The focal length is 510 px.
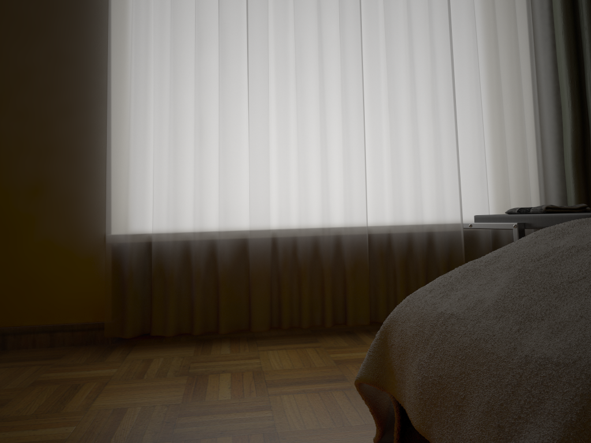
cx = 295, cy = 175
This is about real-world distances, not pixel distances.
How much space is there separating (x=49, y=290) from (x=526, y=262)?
2017 millimetres

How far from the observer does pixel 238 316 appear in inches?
88.8

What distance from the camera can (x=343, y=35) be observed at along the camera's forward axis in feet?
7.84

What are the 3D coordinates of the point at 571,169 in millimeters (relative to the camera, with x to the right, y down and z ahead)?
(1305, -30, 2414)

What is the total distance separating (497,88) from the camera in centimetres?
248

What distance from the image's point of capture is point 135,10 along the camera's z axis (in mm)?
2273

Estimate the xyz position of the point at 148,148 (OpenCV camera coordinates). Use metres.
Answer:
(-0.66, -0.12, 2.28)

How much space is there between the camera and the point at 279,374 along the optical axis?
1.74 meters

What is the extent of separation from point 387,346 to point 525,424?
461 mm

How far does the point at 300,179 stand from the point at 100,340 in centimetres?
113

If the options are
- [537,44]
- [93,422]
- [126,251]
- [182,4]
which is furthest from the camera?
[537,44]

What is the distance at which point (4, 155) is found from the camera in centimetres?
225

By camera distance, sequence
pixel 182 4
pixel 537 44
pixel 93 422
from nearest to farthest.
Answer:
pixel 93 422 < pixel 182 4 < pixel 537 44

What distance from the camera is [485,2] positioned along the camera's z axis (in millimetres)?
2541

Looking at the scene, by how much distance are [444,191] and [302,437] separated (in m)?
1.46

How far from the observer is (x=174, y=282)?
2191mm

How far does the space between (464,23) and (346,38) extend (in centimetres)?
62

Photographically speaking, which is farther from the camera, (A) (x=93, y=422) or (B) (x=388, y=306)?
(B) (x=388, y=306)

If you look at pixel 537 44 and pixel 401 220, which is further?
pixel 537 44

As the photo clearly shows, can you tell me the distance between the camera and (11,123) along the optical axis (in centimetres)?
227

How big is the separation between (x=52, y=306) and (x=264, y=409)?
4.15 feet

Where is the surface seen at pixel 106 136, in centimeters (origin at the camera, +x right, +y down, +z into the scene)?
(-83, -17, 224)

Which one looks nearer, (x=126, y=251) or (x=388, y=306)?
(x=126, y=251)
